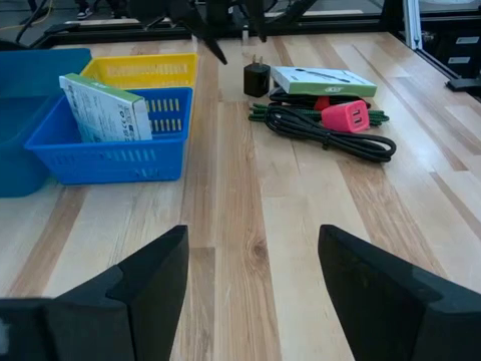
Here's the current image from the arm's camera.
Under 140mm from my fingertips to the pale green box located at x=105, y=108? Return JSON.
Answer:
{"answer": false}
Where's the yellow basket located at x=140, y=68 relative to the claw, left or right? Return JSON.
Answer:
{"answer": "left"}
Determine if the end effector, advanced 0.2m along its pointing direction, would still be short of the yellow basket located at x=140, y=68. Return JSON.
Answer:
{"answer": true}
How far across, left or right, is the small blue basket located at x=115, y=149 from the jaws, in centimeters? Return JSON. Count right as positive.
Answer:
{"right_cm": -11.6}
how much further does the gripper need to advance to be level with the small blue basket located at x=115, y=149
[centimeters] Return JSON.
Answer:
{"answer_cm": 19.9}
